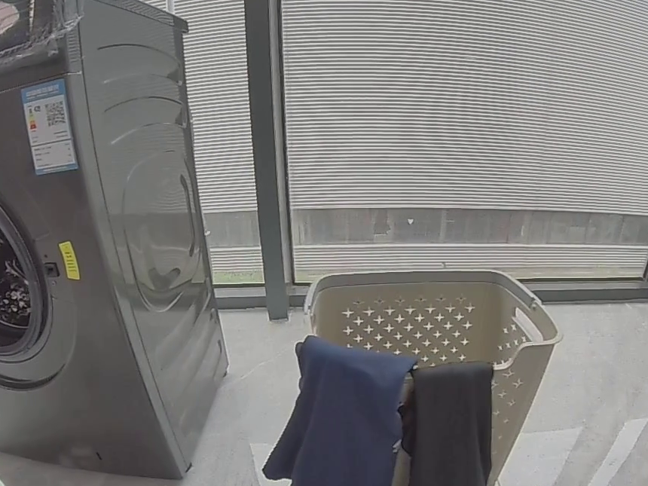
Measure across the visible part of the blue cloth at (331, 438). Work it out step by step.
Physical size ≈ 16.1 cm
Endpoints: (284, 428), (395, 452)
Apparent size = √((395 − 284)² + (452 − 428)²) = 114 px
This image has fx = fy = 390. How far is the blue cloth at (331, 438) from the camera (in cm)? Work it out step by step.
Depth = focal length × physical size ÷ apparent size = 390 × 16.1 ÷ 114 = 55.1 cm
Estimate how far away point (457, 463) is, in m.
0.531
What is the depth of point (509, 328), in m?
0.695
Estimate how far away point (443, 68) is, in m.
1.058
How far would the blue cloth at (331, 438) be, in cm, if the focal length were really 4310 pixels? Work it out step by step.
Depth = focal length × physical size ÷ apparent size = 4310 × 16.1 ÷ 114 = 608.7 cm
